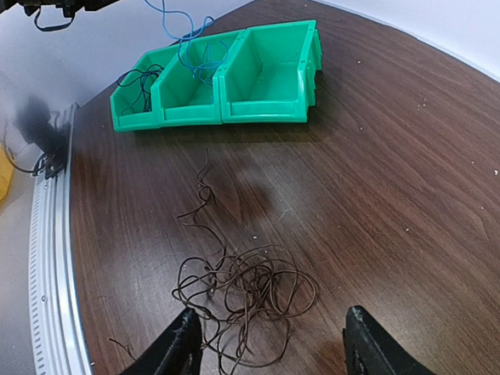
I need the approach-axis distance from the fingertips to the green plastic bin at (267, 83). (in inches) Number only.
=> 16.7
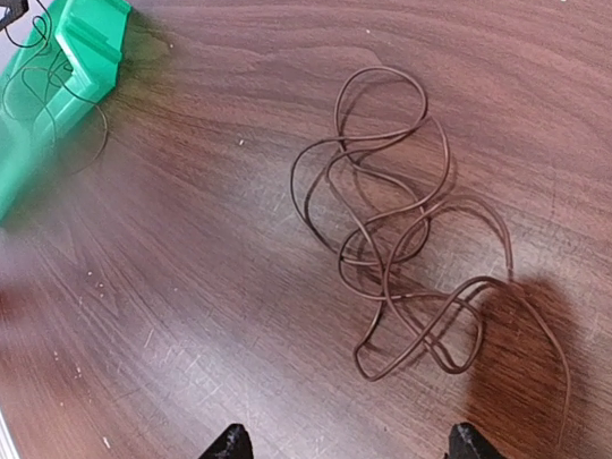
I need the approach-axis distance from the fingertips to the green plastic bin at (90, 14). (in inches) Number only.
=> 10.7
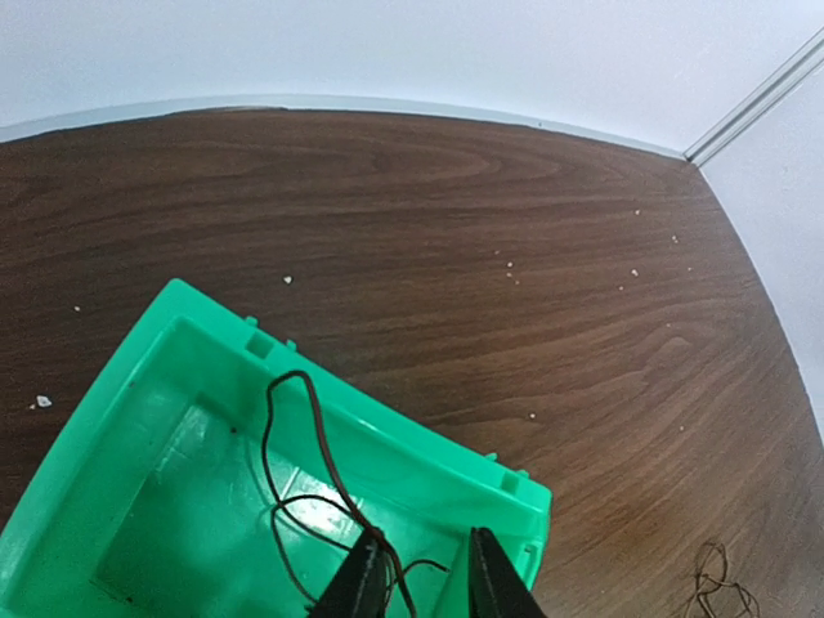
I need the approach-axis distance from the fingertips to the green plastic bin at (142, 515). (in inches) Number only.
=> 1.3
